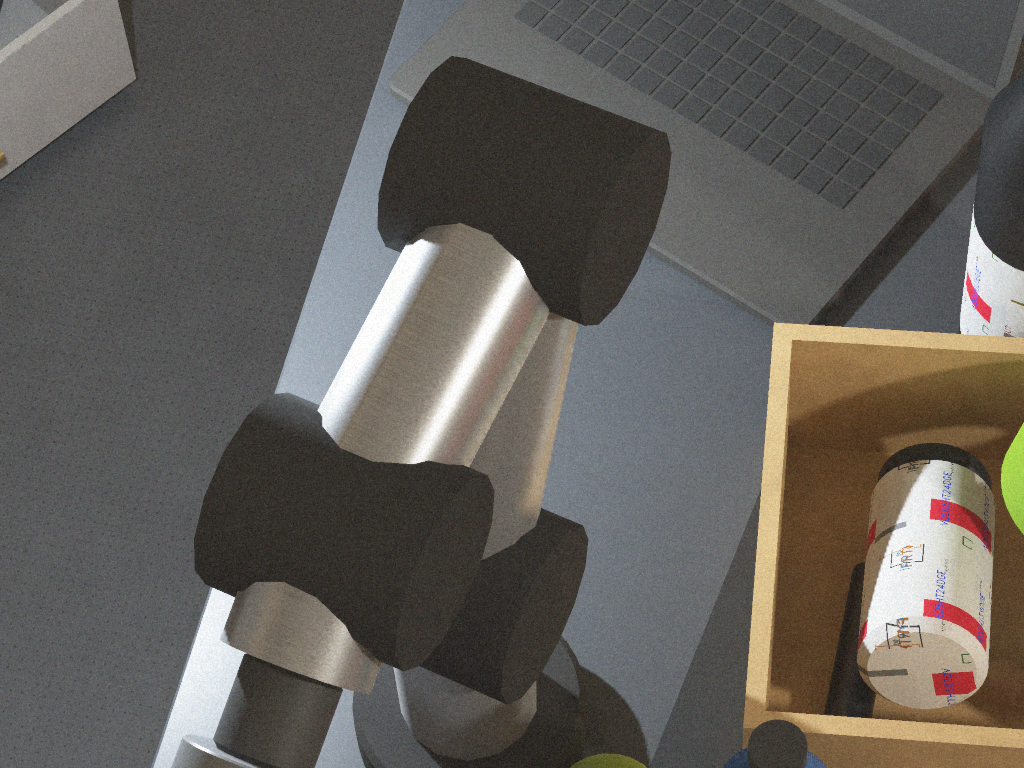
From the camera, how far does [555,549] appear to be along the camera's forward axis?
1.675 m

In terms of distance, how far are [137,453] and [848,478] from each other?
1.079m

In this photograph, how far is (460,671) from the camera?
168.6 cm

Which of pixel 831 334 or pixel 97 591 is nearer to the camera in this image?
pixel 831 334

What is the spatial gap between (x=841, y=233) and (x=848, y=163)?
2.15 inches

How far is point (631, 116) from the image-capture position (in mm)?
2086

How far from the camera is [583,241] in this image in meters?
1.530

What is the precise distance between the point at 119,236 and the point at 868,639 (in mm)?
1384

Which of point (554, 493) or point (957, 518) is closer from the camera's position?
point (957, 518)

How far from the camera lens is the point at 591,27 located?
212.6 centimetres

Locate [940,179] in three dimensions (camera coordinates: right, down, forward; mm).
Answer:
(271, -129, 2052)

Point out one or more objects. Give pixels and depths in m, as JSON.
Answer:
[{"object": "jar", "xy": [928, 578], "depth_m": 1.781}]

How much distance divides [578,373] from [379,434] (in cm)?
47.3

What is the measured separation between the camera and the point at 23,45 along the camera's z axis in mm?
2927

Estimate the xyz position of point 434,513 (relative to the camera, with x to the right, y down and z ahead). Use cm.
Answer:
(-3.6, 6.0, 151.4)

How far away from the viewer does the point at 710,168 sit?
206.1 centimetres

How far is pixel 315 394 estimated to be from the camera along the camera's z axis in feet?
6.554

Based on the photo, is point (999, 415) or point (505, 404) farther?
point (999, 415)
